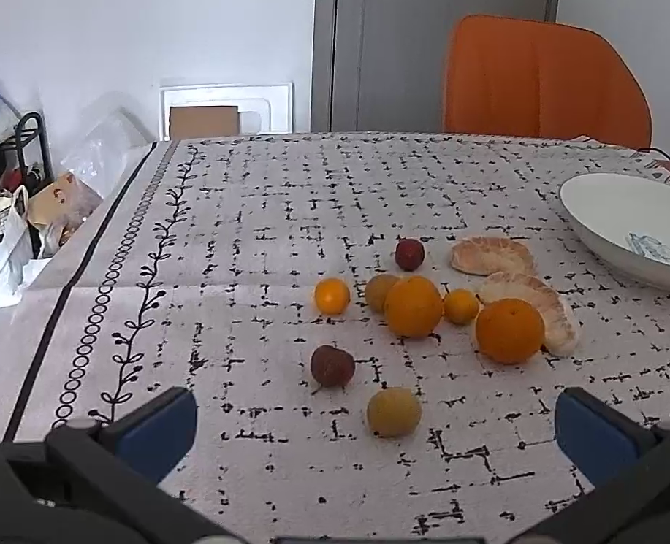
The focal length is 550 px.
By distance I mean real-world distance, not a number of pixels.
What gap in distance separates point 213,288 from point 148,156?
0.32 metres

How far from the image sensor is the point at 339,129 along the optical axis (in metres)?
1.94

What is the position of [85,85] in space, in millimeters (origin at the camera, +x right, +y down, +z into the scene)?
(-922, -670, 1757)

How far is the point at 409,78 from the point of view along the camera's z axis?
73.69 inches

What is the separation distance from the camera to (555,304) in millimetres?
358

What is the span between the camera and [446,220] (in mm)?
489

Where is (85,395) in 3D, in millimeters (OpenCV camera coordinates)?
(-148, 73, 292)

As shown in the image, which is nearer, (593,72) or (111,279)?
(111,279)

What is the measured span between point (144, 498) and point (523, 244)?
441 millimetres

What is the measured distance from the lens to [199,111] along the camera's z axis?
180.8 cm

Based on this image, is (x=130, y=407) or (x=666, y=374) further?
(x=666, y=374)

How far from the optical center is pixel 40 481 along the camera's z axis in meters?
0.08

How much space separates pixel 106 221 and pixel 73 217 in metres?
1.41

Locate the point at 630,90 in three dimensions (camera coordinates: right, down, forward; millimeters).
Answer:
(602, -374, 952)

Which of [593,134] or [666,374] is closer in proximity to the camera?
[666,374]

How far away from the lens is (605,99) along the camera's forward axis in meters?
0.97

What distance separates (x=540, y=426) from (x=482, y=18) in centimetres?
87.5

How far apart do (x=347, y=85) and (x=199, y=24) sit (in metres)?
0.57

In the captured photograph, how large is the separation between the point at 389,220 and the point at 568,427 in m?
0.37

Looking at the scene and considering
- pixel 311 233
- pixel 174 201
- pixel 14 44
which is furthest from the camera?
pixel 14 44

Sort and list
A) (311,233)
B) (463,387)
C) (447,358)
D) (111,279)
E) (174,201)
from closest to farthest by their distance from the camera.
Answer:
(463,387), (447,358), (111,279), (311,233), (174,201)

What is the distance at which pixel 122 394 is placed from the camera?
0.964ft

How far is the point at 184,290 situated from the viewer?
38.5cm
